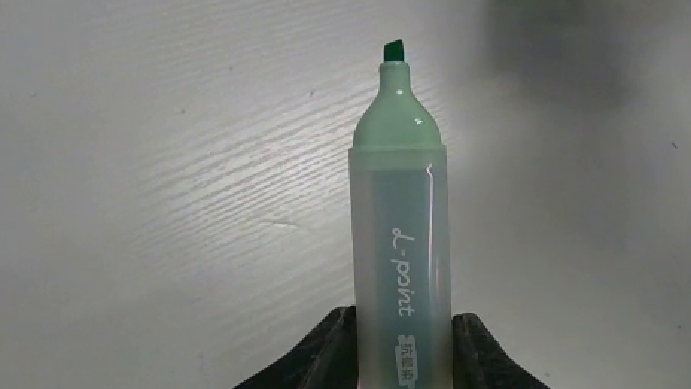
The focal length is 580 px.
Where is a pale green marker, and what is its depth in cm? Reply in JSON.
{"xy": [396, 157], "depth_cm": 13.8}
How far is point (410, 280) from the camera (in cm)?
14.0
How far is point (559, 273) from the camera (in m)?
0.26
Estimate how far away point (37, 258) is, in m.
0.19
